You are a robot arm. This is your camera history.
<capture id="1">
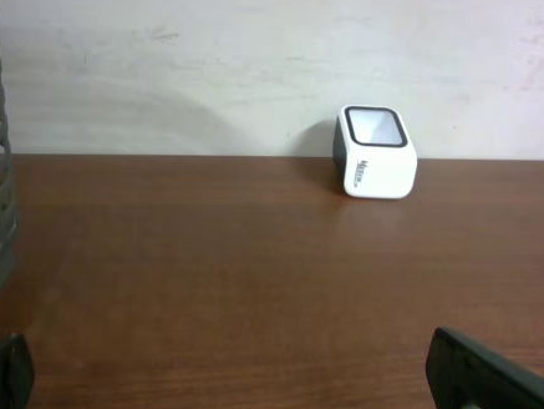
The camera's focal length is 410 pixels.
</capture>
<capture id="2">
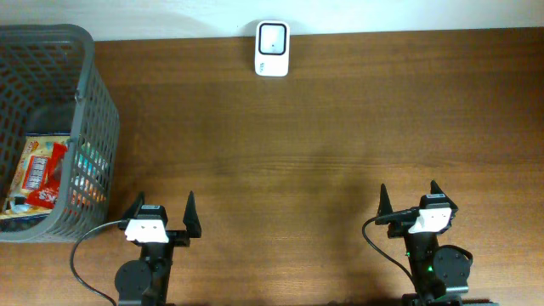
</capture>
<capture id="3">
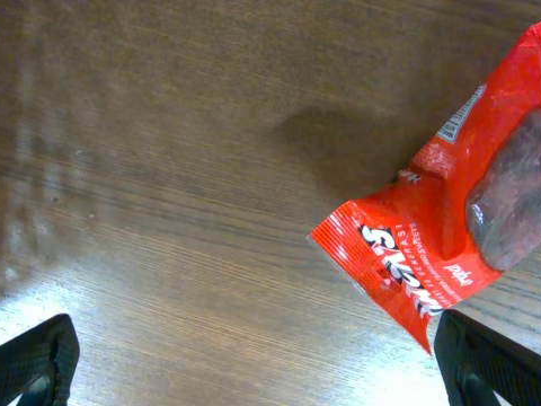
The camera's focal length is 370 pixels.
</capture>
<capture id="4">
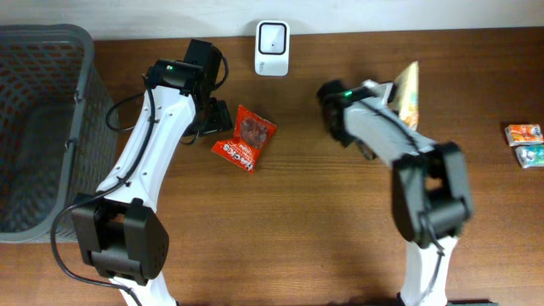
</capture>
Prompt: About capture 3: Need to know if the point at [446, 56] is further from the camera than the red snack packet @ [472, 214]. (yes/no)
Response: Yes

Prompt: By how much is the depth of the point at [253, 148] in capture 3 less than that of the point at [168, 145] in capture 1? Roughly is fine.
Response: 0.38 m

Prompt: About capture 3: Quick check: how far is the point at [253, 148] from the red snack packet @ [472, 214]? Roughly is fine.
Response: 0.13 m

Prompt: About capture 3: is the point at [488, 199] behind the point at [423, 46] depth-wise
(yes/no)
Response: No

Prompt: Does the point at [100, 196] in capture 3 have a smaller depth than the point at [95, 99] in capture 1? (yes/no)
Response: Yes

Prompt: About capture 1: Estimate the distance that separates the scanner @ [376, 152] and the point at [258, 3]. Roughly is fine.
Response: 0.25 m

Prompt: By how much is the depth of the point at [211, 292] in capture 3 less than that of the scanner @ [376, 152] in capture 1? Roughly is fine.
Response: 0.26 m

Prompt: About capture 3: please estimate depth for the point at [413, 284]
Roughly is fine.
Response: 0.19 m

